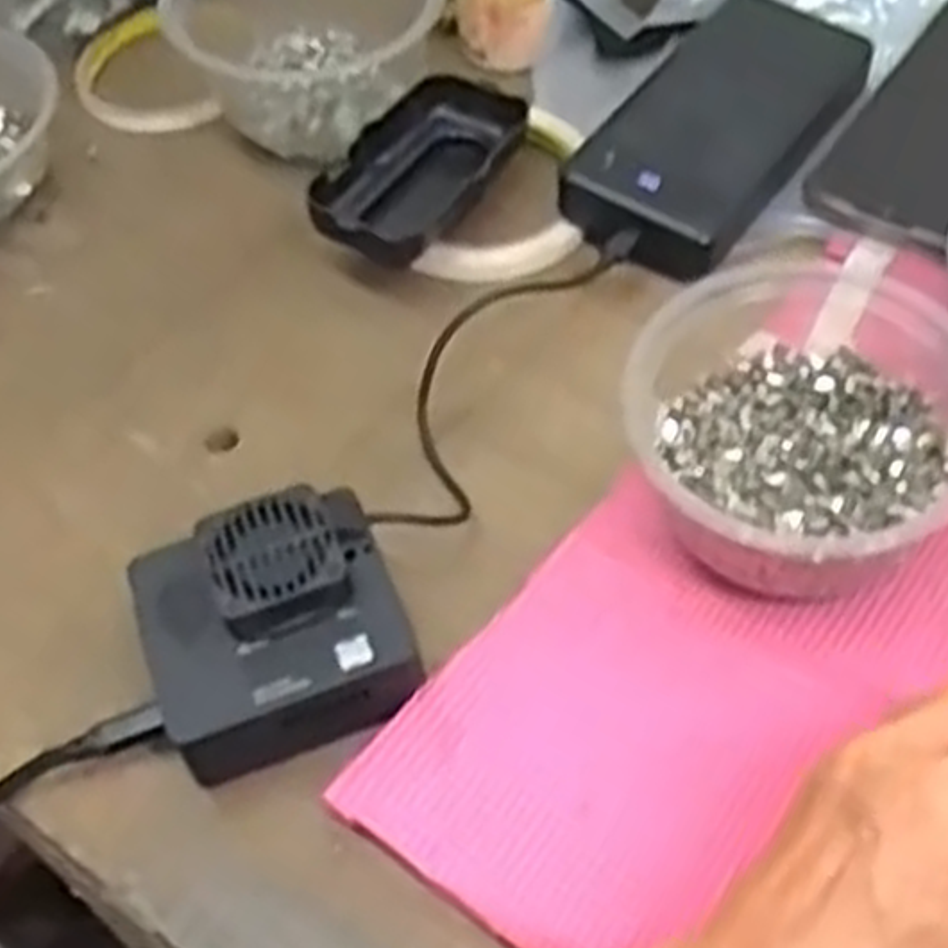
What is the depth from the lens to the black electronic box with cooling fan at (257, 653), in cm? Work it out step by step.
Opposite edges: (150, 678), (393, 582)
Physical size across the line of sight ≈ 8.2 cm
Apparent size = √((393 − 150)² + (678 − 582)²) = 261 px
Focal length ≈ 1360 px
Depth = focal length × physical size / apparent size = 1360 × 8.2 / 261 = 42.7 cm
